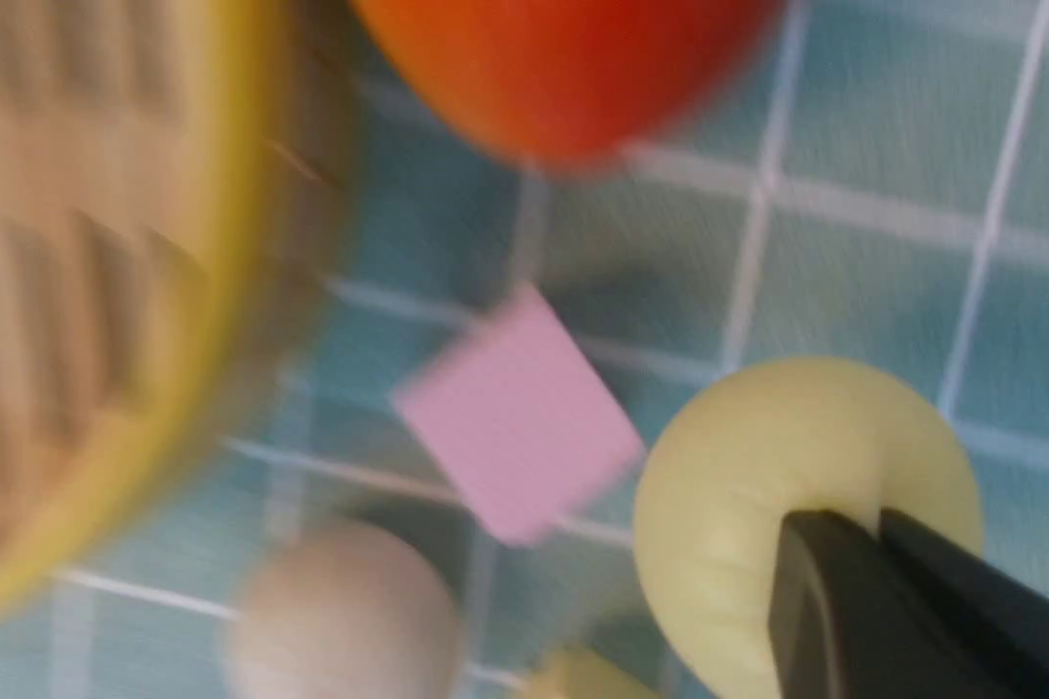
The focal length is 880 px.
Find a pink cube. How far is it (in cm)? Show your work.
Position in the image: (509, 409)
Opposite edges: (460, 341), (583, 505)
Size in the image = sqrt((583 - 460)^2 + (505 - 341)^2) = 205 px
Actual size ≈ 4.1 cm
Distance from the camera = focal length * actual size / size in the image = 880 * 4.1 / 205 = 17.6 cm
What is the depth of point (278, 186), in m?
0.137
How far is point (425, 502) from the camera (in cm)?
21.3
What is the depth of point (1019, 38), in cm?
18.5
